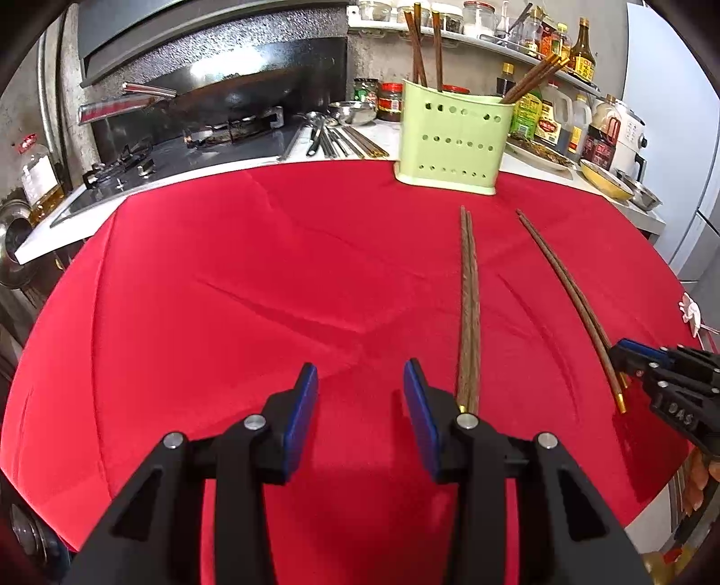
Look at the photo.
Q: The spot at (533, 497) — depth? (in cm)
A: 5.0 centimetres
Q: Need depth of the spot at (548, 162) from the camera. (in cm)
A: 45.3 centimetres
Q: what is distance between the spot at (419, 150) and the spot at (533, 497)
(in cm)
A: 34.7 centimetres
